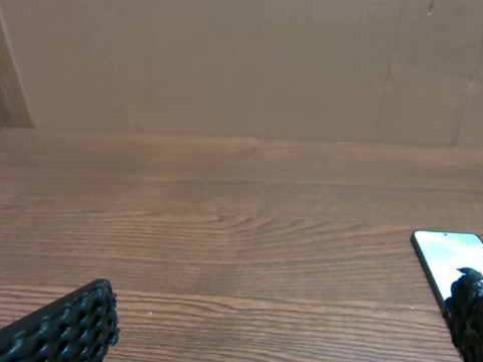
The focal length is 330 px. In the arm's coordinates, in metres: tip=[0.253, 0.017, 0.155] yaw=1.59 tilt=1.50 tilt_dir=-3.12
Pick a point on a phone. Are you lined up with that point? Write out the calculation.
Phone: at (448, 250)
Where the gripper would land if lowered straight down: below the image
Offset right in the image ≈ 0.193 m
Offset up in the image ≈ 0.198 m
Image right, in the arm's axes = (cos(yaw), sin(yaw)) = (cos(1.59), sin(1.59)) = (-0.019, 1.000)
Image up, in the arm's axes = (-sin(yaw), cos(yaw)) = (-1.000, -0.019)
Move = offset right * image right + offset up * image up = 0.193 * (-0.019, 1.000) + 0.198 * (-1.000, -0.019) = (-0.202, 0.189) m
New position = tip + move = (0.253, 0.017) + (-0.202, 0.189) = (0.051, 0.206) m
Length of the move = sqrt((-0.202)^2 + 0.189^2) = 0.277 m
Lined up (within 0.02 m)? 0.277 >= 0.02, so no
